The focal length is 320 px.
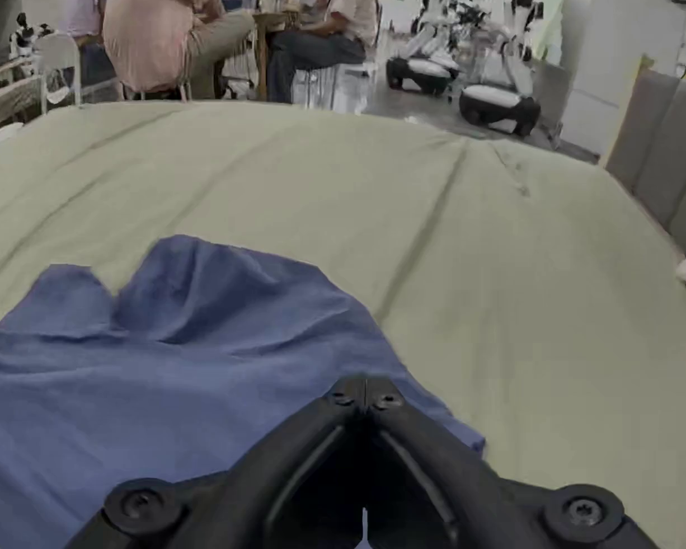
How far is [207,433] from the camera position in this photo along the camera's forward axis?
0.193 meters

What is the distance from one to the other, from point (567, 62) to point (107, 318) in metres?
3.353

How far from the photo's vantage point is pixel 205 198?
1.320 feet

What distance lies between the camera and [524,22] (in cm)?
161.9

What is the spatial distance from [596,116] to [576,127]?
8.79 inches

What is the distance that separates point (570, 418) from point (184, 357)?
32.7 centimetres

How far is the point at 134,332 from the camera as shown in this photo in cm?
24.1

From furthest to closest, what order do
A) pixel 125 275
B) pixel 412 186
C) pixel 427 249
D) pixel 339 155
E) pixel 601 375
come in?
pixel 339 155 → pixel 412 186 → pixel 427 249 → pixel 125 275 → pixel 601 375

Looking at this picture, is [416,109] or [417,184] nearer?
[417,184]

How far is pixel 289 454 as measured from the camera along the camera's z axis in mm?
72

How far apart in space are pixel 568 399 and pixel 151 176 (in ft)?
2.003

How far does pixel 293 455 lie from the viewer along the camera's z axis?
0.071m

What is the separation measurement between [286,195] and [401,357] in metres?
0.270

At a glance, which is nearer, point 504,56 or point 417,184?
point 417,184

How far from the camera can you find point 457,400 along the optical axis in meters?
0.231

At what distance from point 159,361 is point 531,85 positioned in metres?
2.986

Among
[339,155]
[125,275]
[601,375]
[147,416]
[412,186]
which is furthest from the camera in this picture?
[339,155]

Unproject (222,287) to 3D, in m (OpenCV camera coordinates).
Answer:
(-0.106, 0.013, 0.269)

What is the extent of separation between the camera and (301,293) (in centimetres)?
28.7

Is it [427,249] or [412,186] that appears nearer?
[427,249]

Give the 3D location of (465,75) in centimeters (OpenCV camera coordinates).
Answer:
(137.3, -225.2, 295.6)

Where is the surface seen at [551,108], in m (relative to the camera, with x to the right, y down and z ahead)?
(1.966, -1.532, 2.279)

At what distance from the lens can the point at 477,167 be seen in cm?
55.3
